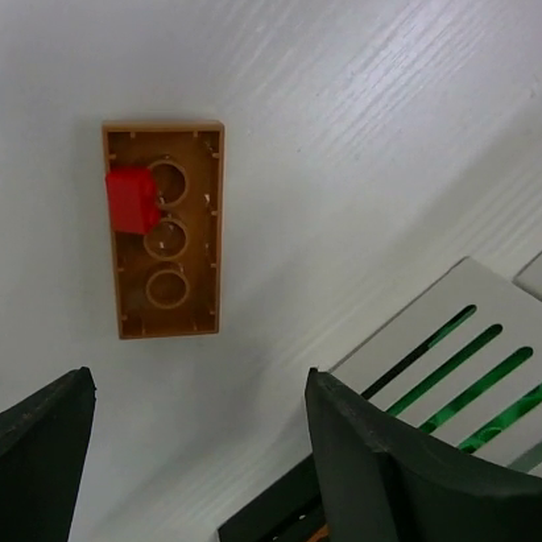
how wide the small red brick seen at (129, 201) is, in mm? approx. 13 mm
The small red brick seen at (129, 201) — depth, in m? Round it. approx. 0.14 m
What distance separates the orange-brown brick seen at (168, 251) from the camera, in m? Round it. approx. 0.15 m
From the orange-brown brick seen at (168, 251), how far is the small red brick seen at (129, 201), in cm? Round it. approx. 2 cm
